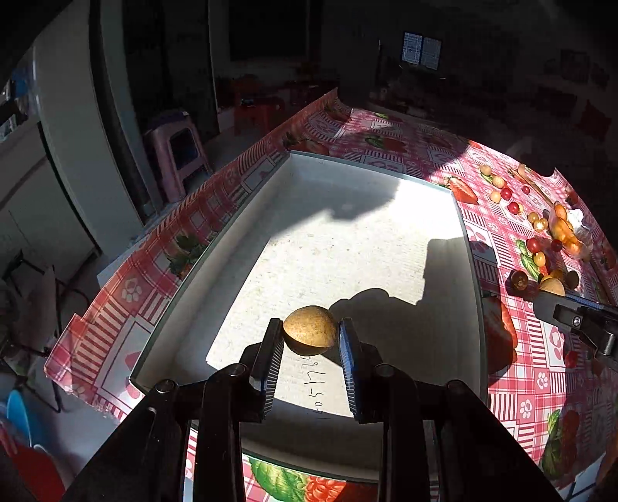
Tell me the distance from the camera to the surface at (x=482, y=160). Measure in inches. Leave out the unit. 17.4
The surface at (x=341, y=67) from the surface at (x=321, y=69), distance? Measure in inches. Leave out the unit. 13.9
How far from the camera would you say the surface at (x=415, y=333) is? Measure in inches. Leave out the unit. 6.5
